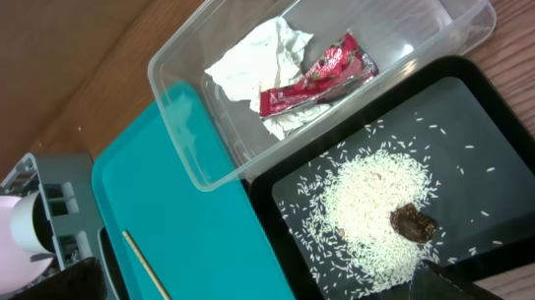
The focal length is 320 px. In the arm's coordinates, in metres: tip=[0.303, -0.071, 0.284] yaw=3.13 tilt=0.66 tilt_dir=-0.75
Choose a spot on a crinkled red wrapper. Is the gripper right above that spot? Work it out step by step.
Crinkled red wrapper: at (345, 65)
Spot straight below the gripper: (389, 192)
Error right in the image ≈ -0.045 m
Error up in the image ≈ 0.138 m
Image right, in the arm's axes = (cos(yaw), sin(yaw)) = (cos(3.13), sin(3.13)) = (-1.000, 0.012)
Image up, in the arm's axes = (-sin(yaw), cos(yaw)) = (-0.012, -1.000)
Move = error right * image right + error up * image up = -0.045 * (-1.000, 0.012) + 0.138 * (-0.012, -1.000) = (0.043, -0.139) m
Goal = tip + move = (0.303, -0.071) + (0.043, -0.139) = (0.346, -0.210) m
Distance to move = sqrt(0.043^2 + (-0.139)^2) = 0.145 m
Lined up (within 0.02 m)? 0.145 >= 0.02, so no
